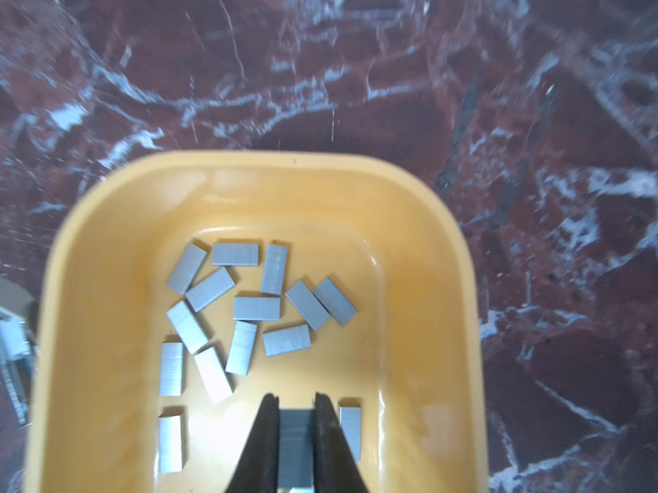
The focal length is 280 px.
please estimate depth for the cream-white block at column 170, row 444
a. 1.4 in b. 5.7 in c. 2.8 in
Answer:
b.
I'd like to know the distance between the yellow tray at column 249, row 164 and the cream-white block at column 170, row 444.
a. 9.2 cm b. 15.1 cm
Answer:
b.
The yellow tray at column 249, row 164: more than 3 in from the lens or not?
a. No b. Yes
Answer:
b.
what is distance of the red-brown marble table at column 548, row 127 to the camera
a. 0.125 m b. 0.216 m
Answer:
b.
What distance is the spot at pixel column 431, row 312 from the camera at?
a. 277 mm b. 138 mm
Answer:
b.
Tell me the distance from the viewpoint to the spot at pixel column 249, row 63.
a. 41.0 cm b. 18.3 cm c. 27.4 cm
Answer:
b.
